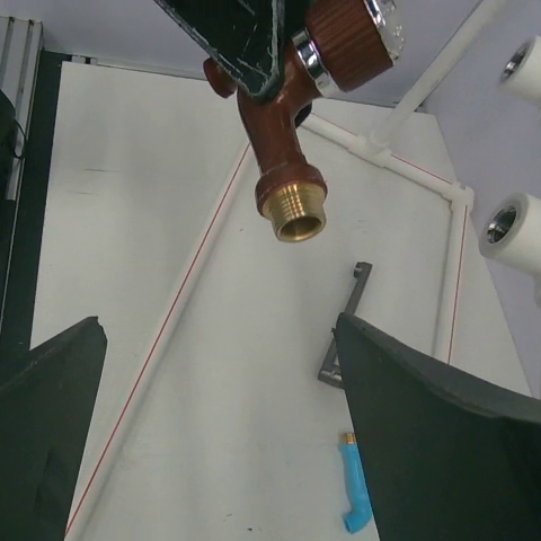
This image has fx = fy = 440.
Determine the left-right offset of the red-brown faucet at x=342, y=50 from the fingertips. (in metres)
0.047 m to the right

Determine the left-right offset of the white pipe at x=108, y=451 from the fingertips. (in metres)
0.126 m to the left

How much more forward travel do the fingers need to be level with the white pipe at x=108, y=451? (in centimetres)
7.6 cm

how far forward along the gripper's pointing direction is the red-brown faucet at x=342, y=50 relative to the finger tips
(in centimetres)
9.3 cm

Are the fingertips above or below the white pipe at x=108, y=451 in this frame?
above

